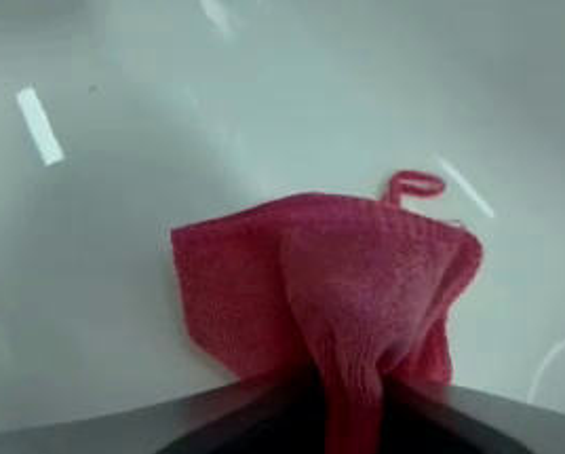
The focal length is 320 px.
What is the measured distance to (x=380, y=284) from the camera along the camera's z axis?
0.09m

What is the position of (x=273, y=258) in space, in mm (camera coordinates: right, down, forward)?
(-3, 11, 108)

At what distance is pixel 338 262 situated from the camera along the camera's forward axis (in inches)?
3.83

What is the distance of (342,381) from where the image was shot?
0.303 ft

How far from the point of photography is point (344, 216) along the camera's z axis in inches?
3.94

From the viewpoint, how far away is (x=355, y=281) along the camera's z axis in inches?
3.72

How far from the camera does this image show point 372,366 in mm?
91

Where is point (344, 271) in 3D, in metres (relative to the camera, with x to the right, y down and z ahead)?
(0.019, 0.014, 0.096)

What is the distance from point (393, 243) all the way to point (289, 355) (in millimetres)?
53

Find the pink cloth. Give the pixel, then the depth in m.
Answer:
(329, 292), 0.095 m

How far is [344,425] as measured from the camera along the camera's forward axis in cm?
9.3

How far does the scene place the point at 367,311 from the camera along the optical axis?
0.300 ft
